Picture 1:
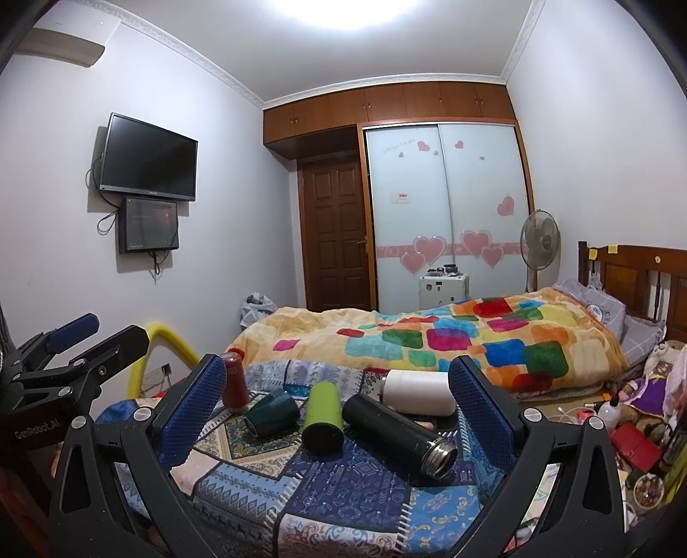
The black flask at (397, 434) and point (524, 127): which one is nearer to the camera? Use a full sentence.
Of the black flask at (397, 434) and point (524, 127), the shallower in depth is the black flask at (397, 434).
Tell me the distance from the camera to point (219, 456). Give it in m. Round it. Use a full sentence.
The depth at point (219, 456) is 0.34m.
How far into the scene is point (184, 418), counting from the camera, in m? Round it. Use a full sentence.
The depth at point (184, 418) is 0.07m.
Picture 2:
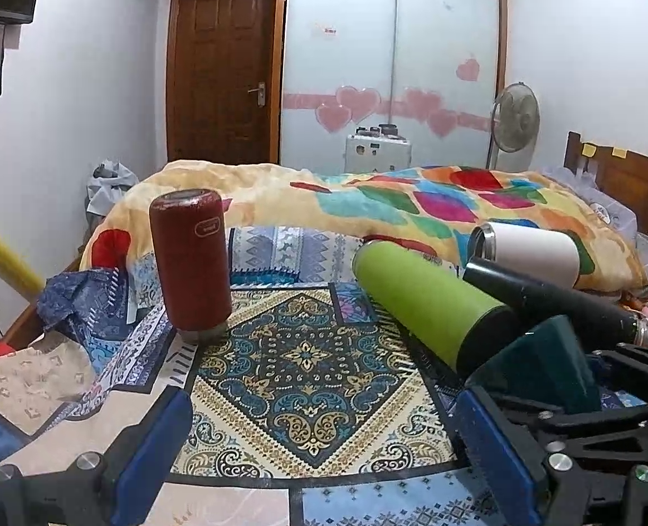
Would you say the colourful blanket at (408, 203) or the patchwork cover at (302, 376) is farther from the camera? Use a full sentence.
Of the pair the colourful blanket at (408, 203) and the patchwork cover at (302, 376), the one farther out is the colourful blanket.
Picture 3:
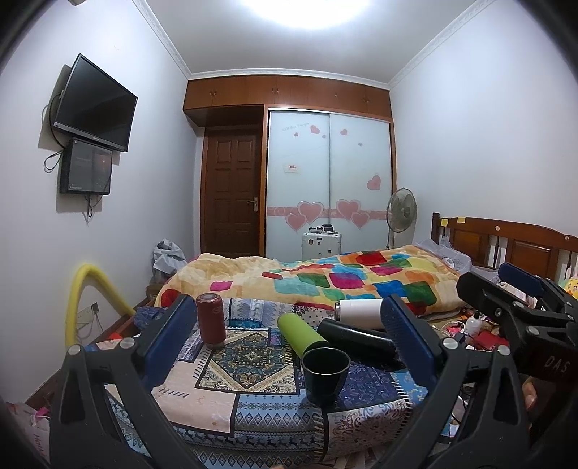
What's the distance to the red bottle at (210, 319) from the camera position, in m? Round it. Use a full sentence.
The red bottle at (210, 319) lies at roughly 0.42m from the camera.
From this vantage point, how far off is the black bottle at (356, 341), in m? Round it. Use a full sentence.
The black bottle at (356, 341) lies at roughly 0.40m from the camera.
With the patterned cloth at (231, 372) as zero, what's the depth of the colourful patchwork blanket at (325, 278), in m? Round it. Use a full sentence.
Taking the patterned cloth at (231, 372) as the reference, the colourful patchwork blanket at (325, 278) is farther away by 0.66m.
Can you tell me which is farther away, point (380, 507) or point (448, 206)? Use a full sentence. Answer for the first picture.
Of point (380, 507) and point (448, 206), the camera is farther from point (448, 206).
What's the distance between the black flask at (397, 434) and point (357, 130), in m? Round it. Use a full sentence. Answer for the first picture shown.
The black flask at (397, 434) and point (357, 130) are 2.50m apart.
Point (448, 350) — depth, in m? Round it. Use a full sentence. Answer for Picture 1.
The picture puts point (448, 350) at a depth of 0.80m.
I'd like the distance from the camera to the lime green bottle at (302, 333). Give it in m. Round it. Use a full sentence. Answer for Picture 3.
The picture puts the lime green bottle at (302, 333) at a depth of 0.43m.
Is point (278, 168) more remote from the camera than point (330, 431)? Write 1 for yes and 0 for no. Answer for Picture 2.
1
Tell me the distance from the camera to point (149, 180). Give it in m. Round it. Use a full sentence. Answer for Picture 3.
Point (149, 180) has a depth from the camera of 1.66m.
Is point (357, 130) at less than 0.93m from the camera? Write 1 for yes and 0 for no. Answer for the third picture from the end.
0
